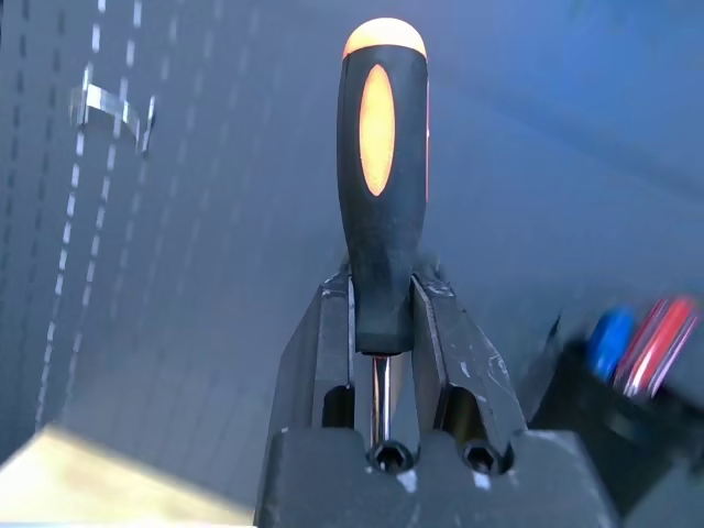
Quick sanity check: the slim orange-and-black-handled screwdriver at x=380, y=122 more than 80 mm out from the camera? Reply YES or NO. YES
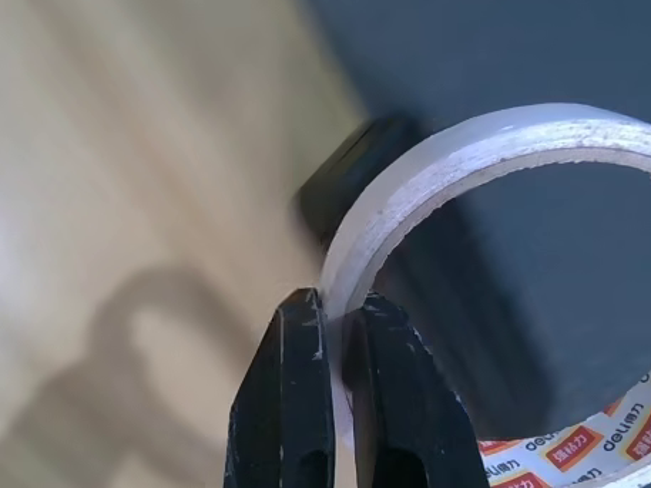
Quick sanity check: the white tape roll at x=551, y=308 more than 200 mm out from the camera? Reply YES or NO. YES
